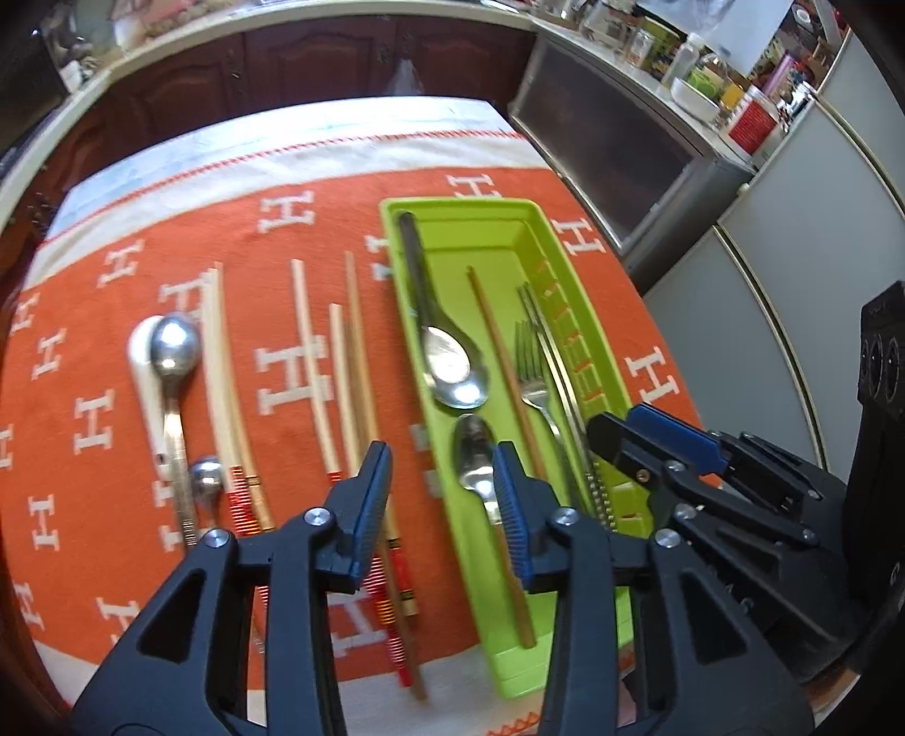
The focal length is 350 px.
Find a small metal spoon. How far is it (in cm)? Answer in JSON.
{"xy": [457, 371], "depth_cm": 21.1}
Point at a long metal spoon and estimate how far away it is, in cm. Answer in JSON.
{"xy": [174, 338], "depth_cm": 18.0}
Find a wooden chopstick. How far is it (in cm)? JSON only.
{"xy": [501, 351], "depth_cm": 22.8}
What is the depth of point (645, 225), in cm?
57.0
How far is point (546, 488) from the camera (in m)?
0.092
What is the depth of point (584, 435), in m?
0.212
